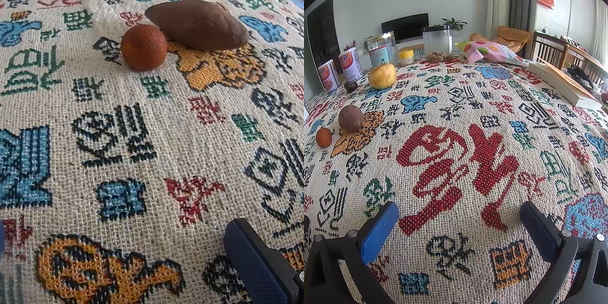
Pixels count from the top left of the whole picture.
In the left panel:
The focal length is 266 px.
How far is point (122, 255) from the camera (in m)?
0.106
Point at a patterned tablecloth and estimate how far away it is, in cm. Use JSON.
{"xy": [73, 162], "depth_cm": 13.4}
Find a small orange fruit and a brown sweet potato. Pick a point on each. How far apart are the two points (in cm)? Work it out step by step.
Small orange fruit: pixel (143, 46), depth ~ 15.9 cm
Brown sweet potato: pixel (198, 24), depth ~ 17.2 cm
Difference in the image plane ~ 5.0 cm
Depth difference = 17.2 - 15.9 = 1.3 cm
Total distance = sqrt(difference in the image plane**2 + depth difference**2) = sqrt(5.0**2 + 1.3**2) = 5.2 cm
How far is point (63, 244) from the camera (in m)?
0.109
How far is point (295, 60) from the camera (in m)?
0.192
